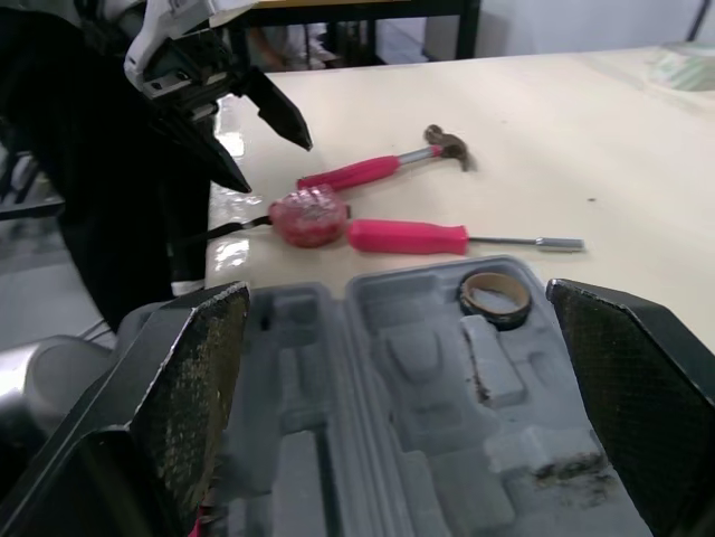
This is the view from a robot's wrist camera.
In this photo, of the point at 383,469 and the point at 574,356, the more distant one is the point at 383,469.
The camera sees the point at 267,476 at a depth of 18.7 cm.
Measured from the camera, the point at 282,133 sits behind the point at 263,388 by 12.5 cm.
The point at 228,173 is at a depth of 28.9 cm.
From the viewpoint of this photo, the point at 403,416 is 20.5 cm away.
